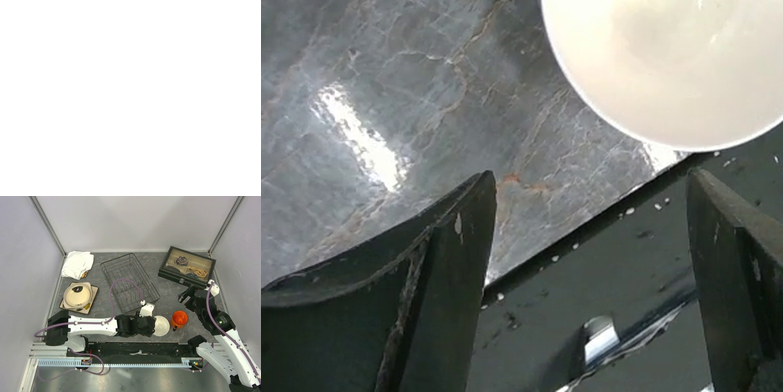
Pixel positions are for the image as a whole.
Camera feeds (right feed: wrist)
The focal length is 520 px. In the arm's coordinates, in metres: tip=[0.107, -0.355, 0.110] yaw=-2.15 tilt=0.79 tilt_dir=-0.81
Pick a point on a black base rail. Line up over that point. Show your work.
Black base rail: pixel (647, 257)
Going straight down, the gripper lands at: (545, 136)
Offset right in the picture ≈ 0.051 m
Offset up in the picture ≈ -0.066 m
Picture right, in the arm's axes = (cos(yaw), sin(yaw)) = (cos(-2.15), sin(-2.15)) = (-0.547, -0.837)
Picture up, in the arm's axes = (-sin(yaw), cos(yaw)) = (0.837, -0.547)
Move = offset right × picture right + offset up × picture up = 0.051 × (-0.547, -0.837) + (-0.066) × (0.837, -0.547) = (-0.083, -0.007) m
Goal = tip + move = (0.107, -0.355) + (-0.083, -0.007) = (0.024, -0.362) m
Distance to move = √((-0.083)² + (-0.007)²) = 0.083 m
Lined up already (within 0.02 m)? 0.083 ≥ 0.02, so no
